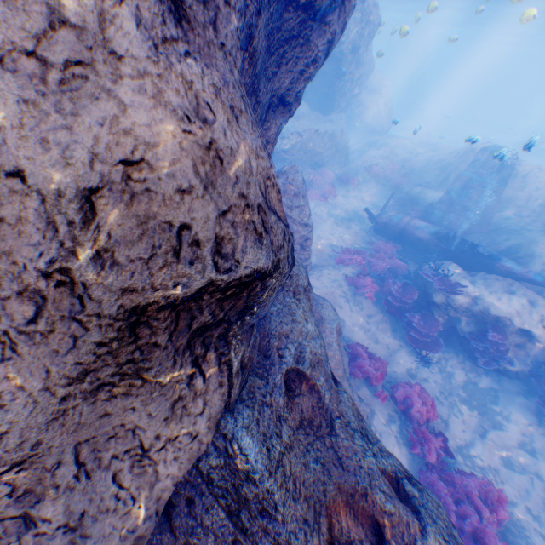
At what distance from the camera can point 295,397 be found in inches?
132

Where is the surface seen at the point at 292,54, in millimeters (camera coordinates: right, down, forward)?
(366, -3980, 4984)

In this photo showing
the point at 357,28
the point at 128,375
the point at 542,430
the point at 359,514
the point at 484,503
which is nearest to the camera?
the point at 128,375

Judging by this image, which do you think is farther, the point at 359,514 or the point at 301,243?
the point at 301,243

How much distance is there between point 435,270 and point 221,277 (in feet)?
36.5

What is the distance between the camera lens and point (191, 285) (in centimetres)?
203

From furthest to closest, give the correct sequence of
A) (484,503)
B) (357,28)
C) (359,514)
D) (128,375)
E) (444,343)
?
1. (357,28)
2. (444,343)
3. (484,503)
4. (359,514)
5. (128,375)

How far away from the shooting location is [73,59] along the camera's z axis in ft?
5.21

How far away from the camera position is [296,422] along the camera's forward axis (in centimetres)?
314

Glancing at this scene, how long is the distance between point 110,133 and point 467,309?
37.4 feet

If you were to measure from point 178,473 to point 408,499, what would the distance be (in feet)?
8.51

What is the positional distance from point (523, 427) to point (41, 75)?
12.7m

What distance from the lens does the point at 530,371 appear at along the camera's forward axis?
9.17 meters

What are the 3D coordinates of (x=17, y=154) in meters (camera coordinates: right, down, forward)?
(-1.41, -0.65, 1.51)

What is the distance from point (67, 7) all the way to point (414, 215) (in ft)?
50.9

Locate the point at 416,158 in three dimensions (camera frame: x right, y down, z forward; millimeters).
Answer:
(10643, -8383, 20094)

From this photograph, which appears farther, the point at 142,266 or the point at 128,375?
the point at 128,375

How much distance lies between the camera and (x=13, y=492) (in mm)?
2045

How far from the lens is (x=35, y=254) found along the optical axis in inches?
64.8

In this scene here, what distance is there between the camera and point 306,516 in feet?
8.42

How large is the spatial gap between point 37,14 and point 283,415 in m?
3.69

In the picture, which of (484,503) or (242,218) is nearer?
(242,218)

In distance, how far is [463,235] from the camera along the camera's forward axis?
1312 centimetres
